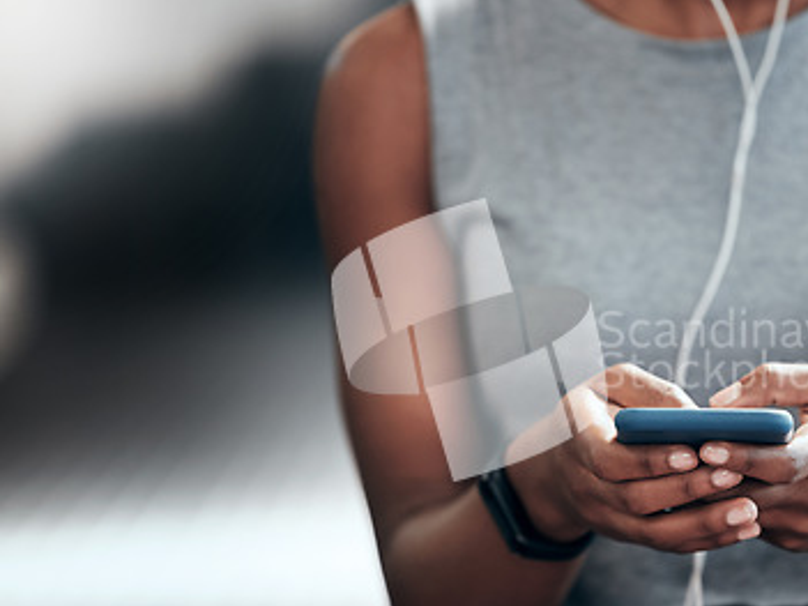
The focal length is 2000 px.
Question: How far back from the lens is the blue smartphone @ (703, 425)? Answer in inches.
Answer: About 31.6in.

